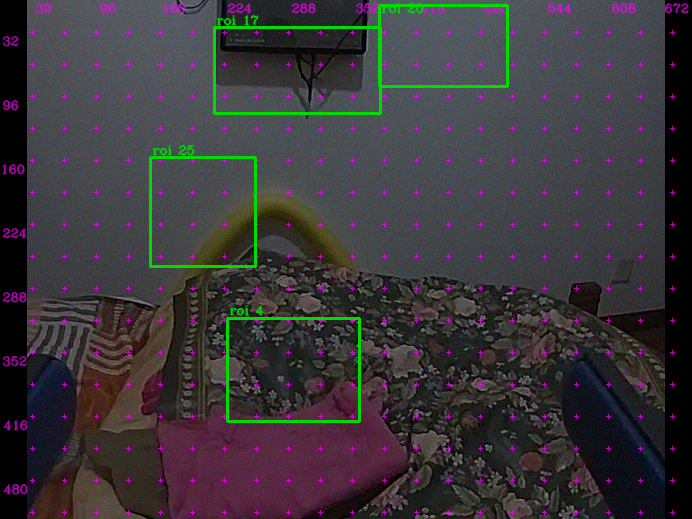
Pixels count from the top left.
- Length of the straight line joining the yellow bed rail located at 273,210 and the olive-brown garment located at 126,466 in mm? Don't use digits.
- one thousand one hundred fifty-one millimetres
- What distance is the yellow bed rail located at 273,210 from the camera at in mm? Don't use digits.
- one thousand six hundred eighty-two millimetres
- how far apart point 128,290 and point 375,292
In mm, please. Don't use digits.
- one thousand sixteen millimetres
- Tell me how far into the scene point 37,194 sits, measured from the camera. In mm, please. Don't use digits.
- one thousand five hundred seventy-five millimetres
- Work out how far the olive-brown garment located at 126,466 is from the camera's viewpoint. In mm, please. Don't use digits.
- five hundred ninety-five millimetres
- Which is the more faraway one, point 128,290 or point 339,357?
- point 128,290
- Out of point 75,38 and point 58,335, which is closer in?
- point 58,335
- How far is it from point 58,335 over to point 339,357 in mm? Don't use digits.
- five hundred forty-six millimetres
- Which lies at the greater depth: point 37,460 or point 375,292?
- point 375,292
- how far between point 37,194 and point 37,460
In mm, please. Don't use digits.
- one thousand seven hundred twenty-six millimetres
